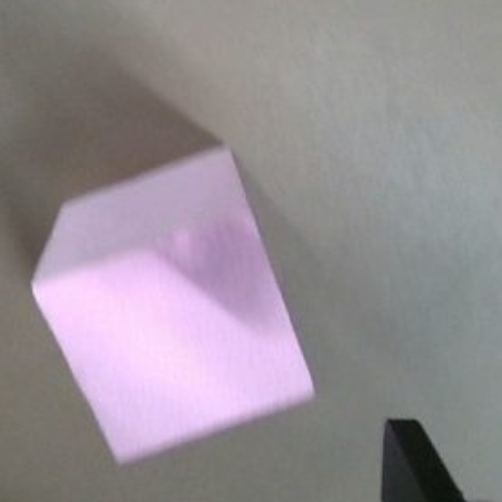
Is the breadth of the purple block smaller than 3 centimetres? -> no
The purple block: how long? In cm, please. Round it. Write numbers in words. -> eight centimetres
